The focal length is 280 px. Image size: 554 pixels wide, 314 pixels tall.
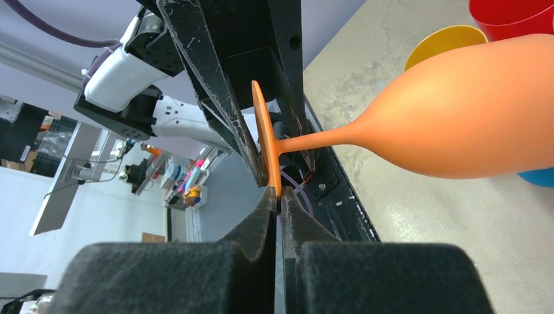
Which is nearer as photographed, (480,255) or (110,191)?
(480,255)

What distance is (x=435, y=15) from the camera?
50.8 centimetres

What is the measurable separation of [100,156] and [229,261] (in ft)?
4.030

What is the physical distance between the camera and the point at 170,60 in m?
0.307

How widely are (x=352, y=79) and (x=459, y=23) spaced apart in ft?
0.694

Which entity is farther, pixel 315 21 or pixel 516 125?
pixel 315 21

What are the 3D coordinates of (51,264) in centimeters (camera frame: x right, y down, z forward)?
(-170.9, 76.3, 207.7)

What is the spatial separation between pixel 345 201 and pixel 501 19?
13.36 inches

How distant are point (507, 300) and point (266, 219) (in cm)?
37.4

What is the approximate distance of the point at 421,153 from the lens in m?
0.148

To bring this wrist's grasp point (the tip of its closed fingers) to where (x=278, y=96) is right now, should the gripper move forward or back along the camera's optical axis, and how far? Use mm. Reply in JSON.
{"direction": "forward", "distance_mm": 54}

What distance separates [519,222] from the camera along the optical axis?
335 millimetres

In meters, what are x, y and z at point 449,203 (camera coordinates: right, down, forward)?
(0.236, 0.058, 0.397)

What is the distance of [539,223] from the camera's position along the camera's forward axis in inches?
12.63

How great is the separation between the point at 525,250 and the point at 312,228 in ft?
1.209

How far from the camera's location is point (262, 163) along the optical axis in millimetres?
181

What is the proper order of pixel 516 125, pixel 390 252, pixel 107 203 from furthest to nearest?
pixel 107 203 > pixel 516 125 > pixel 390 252

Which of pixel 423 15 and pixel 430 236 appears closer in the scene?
pixel 430 236

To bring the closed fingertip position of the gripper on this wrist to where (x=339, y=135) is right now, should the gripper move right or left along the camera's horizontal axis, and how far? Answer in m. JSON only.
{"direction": "right", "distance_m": 0.034}

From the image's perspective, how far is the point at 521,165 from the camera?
0.139 meters

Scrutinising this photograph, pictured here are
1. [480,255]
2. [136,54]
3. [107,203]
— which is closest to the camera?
[136,54]

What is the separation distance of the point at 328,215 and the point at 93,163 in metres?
0.940

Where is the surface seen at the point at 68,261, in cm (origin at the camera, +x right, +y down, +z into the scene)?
(-165.1, 77.0, 216.7)

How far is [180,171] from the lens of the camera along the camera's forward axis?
3.928 ft

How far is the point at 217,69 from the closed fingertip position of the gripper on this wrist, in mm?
82

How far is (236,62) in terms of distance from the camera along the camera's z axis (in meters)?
0.198

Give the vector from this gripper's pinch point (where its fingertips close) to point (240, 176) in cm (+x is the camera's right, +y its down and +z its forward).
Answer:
(-11.7, 2.8, 66.1)
